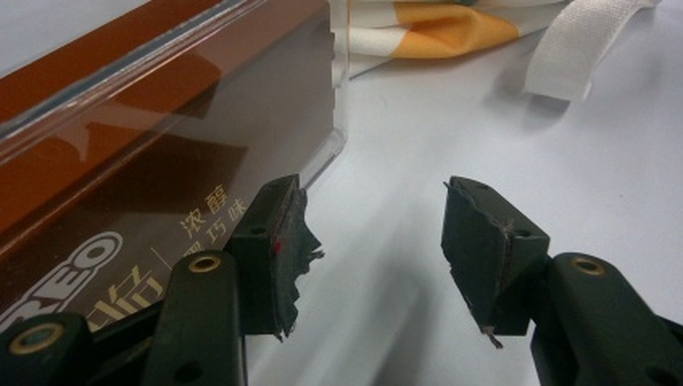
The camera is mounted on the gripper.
Guess how far the brown Oreo box at (145, 161) is from the lens. Round it. Answer: roughly 7 cm
Roughly how far is the point at (297, 37) from the brown Oreo box at (145, 161) in the actual scene? Round it. Answer: roughly 6 cm
How far away does the point at (248, 163) sit from the point where this was shot? Round it. Answer: roughly 11 cm
Which is nearest the camera out of the point at (297, 37) and the point at (492, 82)? Answer: the point at (297, 37)
Work out how far the point at (374, 86) is from the camera's viewpoint. Round it. Answer: roughly 18 cm
What's the distance from my viewpoint to the point at (408, 34)? Round it. Answer: roughly 17 cm
what depth is the point at (503, 57) at
Round it. Answer: roughly 19 cm
